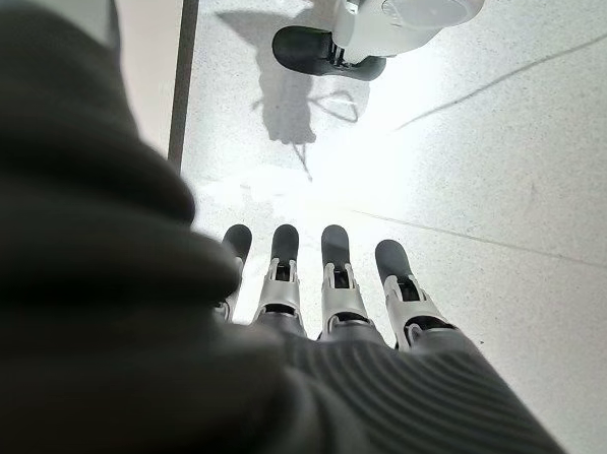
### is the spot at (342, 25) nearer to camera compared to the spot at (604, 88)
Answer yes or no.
yes

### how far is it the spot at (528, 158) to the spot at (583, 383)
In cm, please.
45.6

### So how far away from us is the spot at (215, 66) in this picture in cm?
51.6

